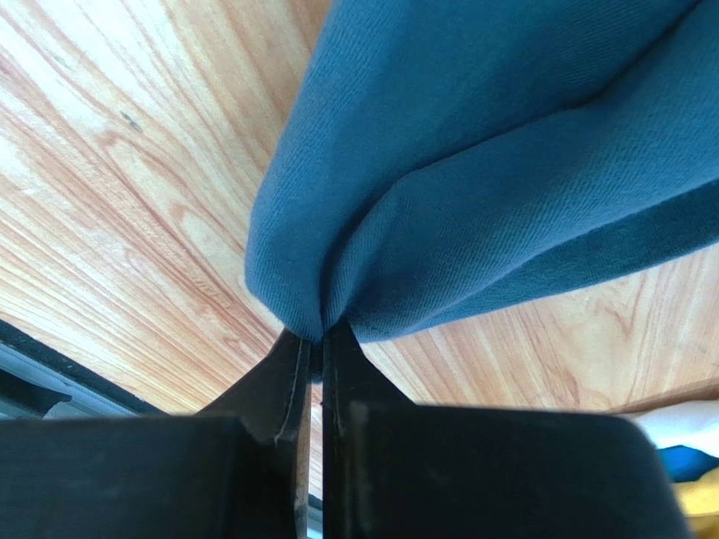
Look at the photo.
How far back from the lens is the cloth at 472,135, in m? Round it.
Somewhere near 0.12 meters.
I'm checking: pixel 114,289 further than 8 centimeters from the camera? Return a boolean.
true
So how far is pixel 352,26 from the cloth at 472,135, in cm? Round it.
It comes to 4 centimeters.
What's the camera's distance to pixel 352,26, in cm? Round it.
Roughly 9 centimeters from the viewpoint.
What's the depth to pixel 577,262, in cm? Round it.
Its depth is about 15 centimeters.
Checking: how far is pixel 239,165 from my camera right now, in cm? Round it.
About 11 centimeters from the camera.
